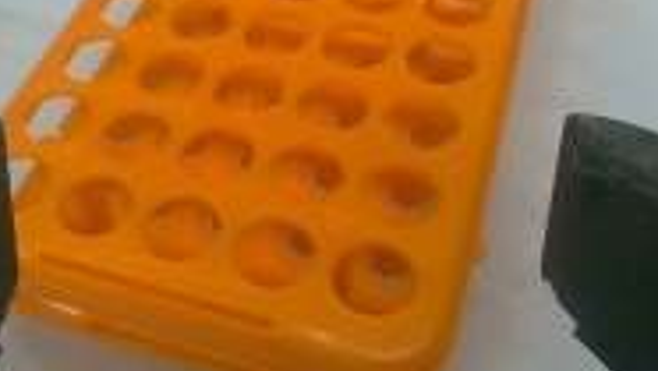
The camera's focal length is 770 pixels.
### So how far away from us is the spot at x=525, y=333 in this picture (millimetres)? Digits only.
212

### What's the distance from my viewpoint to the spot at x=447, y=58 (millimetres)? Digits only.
209

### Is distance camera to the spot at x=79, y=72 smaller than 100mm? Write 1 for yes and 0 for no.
0

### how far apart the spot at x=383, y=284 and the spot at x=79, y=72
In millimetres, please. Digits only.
110

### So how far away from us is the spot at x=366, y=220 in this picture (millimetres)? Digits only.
175

